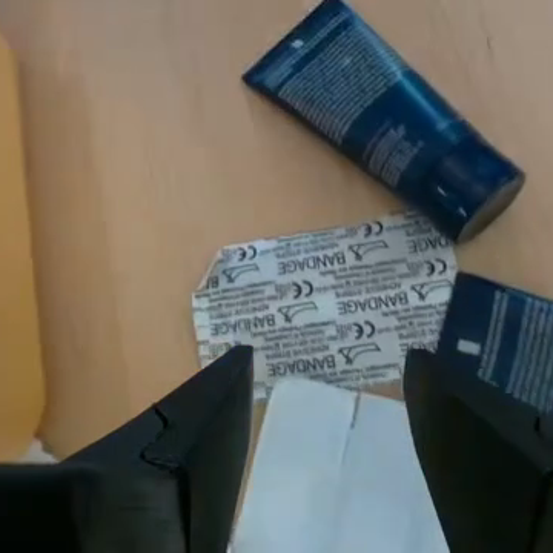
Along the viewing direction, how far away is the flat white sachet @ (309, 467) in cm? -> approx. 15.8cm
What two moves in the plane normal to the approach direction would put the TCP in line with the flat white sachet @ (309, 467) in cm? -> 0.2cm to the left; 5.5cm down
